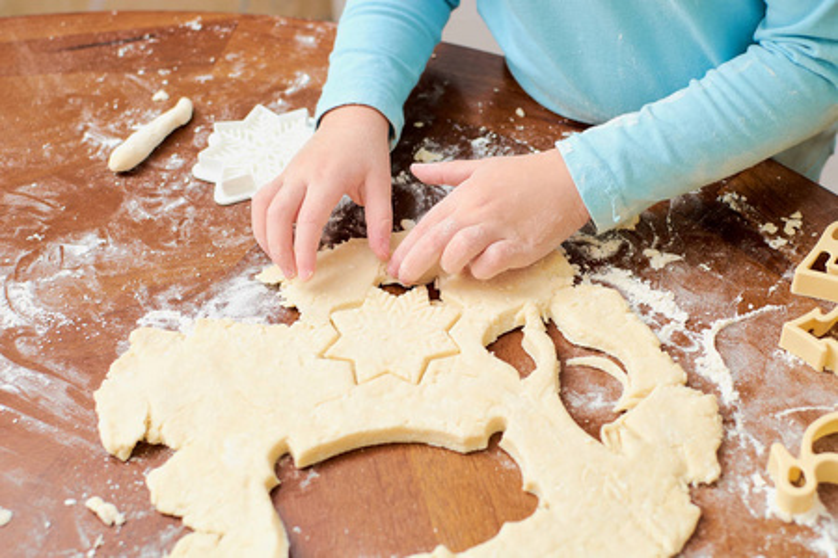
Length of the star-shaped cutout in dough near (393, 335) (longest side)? 0.066 m
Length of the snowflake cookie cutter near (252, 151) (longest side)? 0.074 m
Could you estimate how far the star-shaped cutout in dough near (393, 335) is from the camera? 0.592 m
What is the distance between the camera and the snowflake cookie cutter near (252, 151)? 0.717 m
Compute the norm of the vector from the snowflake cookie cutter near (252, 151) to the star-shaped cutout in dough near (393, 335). 0.183 m
